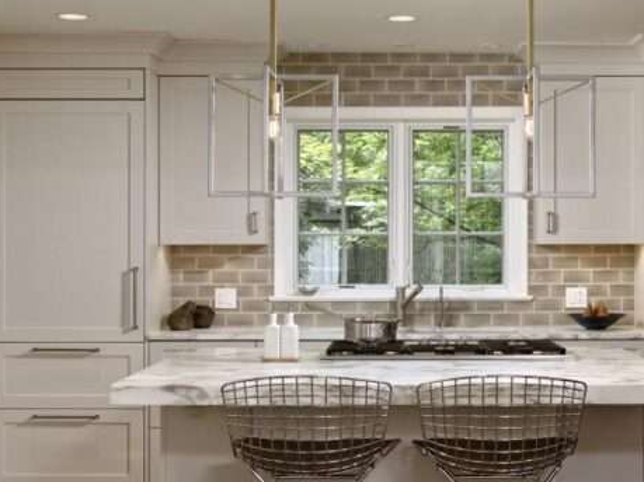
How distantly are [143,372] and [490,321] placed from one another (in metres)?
2.71

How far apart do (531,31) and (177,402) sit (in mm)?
2033

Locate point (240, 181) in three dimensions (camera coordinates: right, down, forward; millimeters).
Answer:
(-435, -320, 6220)

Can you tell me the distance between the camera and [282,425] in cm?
383

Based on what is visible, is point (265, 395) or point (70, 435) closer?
point (265, 395)

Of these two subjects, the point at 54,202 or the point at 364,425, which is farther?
the point at 54,202

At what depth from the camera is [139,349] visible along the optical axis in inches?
239

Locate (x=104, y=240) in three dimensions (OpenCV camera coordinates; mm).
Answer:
(-1140, -2, 6115)

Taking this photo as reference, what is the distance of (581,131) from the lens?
6152 mm

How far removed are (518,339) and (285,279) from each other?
158cm

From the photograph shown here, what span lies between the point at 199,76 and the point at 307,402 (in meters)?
2.95

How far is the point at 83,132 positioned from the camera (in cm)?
613

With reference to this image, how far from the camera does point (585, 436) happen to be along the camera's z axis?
158 inches

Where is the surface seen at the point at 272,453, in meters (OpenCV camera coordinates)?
(-0.15, 0.67, 3.59)

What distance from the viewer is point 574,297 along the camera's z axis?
6393 mm

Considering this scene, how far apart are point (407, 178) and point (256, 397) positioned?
3146 millimetres

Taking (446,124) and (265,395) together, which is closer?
(265,395)

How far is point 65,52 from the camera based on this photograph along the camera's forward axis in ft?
20.0

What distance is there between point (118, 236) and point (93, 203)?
0.71 ft

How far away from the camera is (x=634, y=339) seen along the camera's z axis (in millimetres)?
5874

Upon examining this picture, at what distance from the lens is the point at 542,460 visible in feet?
11.6
